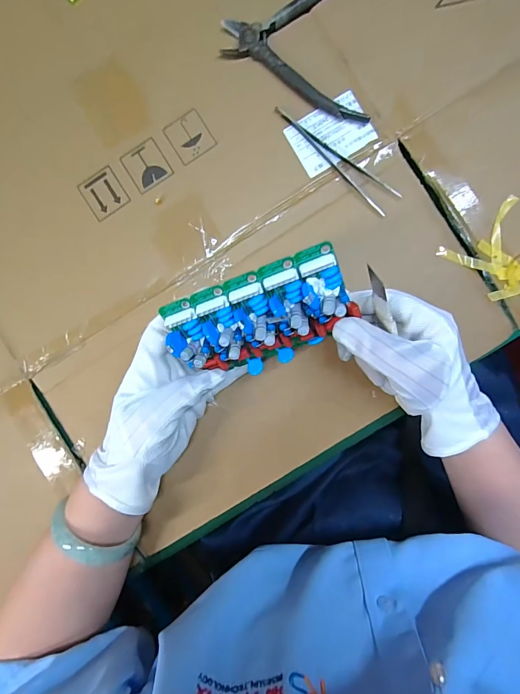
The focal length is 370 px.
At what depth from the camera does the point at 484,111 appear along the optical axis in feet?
1.042

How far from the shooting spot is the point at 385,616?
0.261 meters

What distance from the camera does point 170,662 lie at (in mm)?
223

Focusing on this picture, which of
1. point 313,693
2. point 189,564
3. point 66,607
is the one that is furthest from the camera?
point 189,564

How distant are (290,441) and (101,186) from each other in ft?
0.949

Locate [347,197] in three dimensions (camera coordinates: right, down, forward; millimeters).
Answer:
(78, -133, 326)

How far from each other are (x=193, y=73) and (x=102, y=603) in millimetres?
460

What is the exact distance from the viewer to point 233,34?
12.68 inches

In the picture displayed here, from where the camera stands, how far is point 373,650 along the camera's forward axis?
9.54 inches

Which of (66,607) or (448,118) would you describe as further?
(448,118)

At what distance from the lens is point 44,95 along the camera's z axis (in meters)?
0.350

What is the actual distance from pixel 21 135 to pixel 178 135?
0.506 feet

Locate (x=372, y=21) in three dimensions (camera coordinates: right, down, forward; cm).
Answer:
(9.9, -28.8, 32.4)

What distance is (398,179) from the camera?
32.7cm

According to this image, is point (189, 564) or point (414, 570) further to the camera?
point (189, 564)

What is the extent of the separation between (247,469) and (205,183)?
26.1cm

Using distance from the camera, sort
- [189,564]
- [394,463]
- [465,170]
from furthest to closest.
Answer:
[189,564] > [394,463] > [465,170]

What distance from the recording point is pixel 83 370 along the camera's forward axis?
0.342 meters

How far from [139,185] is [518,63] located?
1.138 feet

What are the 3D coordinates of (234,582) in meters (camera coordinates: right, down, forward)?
(-0.020, 0.182, 0.284)

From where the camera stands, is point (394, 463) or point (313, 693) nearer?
point (313, 693)

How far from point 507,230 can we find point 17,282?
0.436m

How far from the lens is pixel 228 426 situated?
33.0cm
